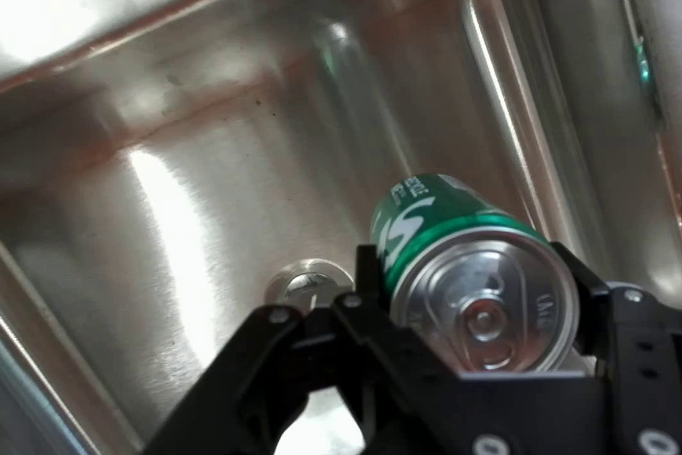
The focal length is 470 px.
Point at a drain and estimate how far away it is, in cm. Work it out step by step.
Location: (308, 278)
Edges: (265, 300), (344, 270)
Apparent span = sqrt((344 - 265)**2 + (300 - 270)**2) = 85 px
Actual span ~ 5.5 cm
Distance from the camera = focal length * actual span / apparent span = 470 * 5.5 / 85 = 30.4 cm
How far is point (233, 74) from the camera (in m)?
0.268
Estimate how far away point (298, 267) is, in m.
0.303
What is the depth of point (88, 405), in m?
0.285
